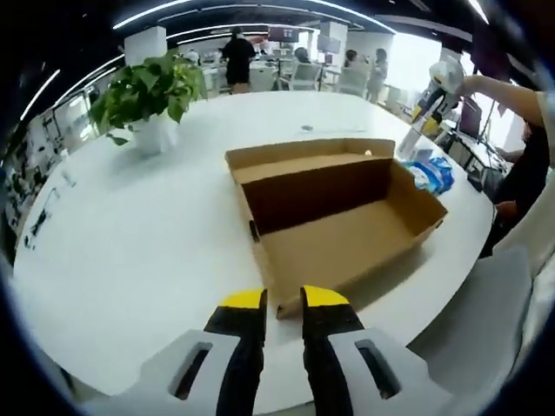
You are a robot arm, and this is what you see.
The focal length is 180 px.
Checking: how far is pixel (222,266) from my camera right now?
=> Approx. 24.3 centimetres
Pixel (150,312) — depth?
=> Approx. 18.2 centimetres
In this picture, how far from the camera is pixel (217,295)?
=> Approx. 21.4 centimetres
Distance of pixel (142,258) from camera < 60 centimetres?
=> Yes
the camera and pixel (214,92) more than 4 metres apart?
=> No
